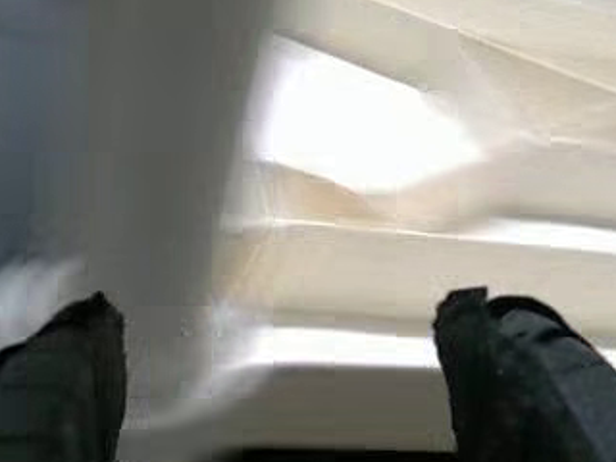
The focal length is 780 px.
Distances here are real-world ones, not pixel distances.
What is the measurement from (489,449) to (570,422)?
14 mm

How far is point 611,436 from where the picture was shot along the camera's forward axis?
0.07m

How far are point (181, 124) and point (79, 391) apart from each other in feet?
0.18

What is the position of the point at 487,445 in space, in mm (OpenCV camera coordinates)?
(19, 23, 85)

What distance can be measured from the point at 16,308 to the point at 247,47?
9.7 centimetres

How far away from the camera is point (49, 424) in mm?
68

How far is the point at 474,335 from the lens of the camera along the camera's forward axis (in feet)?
0.30

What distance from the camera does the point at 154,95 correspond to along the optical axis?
0.12m

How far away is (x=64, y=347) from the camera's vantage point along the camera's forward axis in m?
0.08

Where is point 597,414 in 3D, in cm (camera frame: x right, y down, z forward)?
(2.6, 1.6, 7.3)

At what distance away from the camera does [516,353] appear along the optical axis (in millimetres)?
83

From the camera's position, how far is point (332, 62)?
1.163 ft

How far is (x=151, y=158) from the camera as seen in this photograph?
0.400ft

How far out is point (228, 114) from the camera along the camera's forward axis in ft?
0.40

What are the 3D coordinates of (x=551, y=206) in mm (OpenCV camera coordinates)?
(86, -9, 291)
